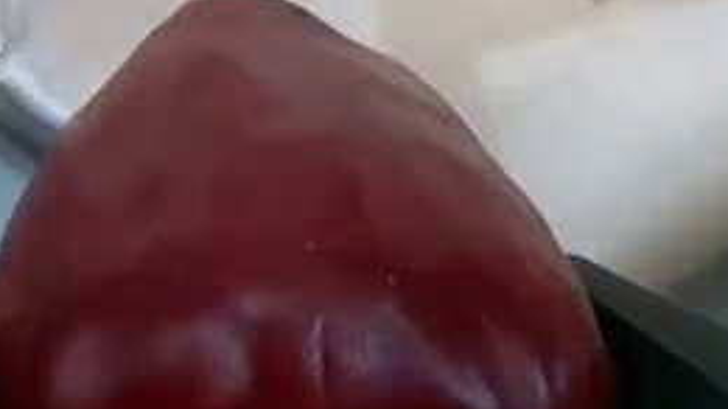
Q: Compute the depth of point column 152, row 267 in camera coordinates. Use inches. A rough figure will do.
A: ~3 in
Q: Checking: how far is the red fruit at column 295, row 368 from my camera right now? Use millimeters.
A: ~72 mm
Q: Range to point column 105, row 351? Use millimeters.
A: ~74 mm
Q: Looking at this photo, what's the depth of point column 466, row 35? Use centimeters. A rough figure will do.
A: ~20 cm
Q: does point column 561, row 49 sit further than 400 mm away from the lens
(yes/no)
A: no
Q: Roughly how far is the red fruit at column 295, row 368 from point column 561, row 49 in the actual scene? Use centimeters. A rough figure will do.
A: ~14 cm
